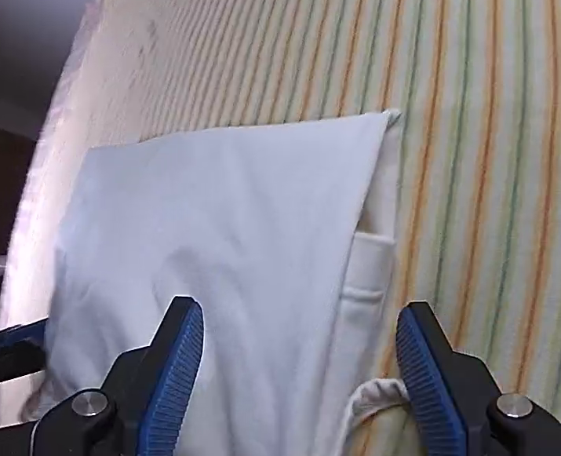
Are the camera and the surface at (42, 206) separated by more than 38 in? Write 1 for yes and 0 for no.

0

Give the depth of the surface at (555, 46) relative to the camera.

4.1 in.

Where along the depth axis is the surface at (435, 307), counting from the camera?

4.6 in.

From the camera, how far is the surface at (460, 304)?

4.4 in.

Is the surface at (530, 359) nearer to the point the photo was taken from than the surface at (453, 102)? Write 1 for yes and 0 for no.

1

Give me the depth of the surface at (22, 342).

9.1 in.

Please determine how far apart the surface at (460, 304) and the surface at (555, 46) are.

2.8 in.

